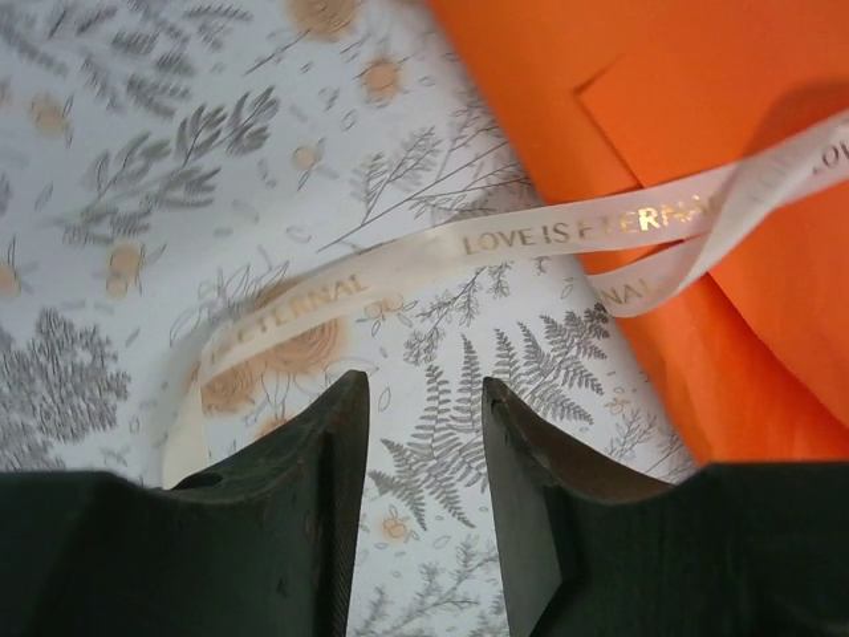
If the printed ribbon at (706, 211) were slid to the orange paper at (617, 96), which way would it move in the image, down or up?
Up.
With the orange paper at (617, 96) fixed, is moving the gripper to the right what it would take to align them? (yes/no)
Yes.
Determine whether the printed ribbon at (706, 211) lies to the right or left of the gripper in image coordinates.
Right.
Does a forward translation of 4 centimetres leave the gripper's fingertips short of the point level with the printed ribbon at (706, 211)? (yes/no)
Yes.
Does 7.8 centimetres of forward motion overshoot the orange paper at (617, 96), in terms of where the gripper's fingertips end up? (yes/no)
No.
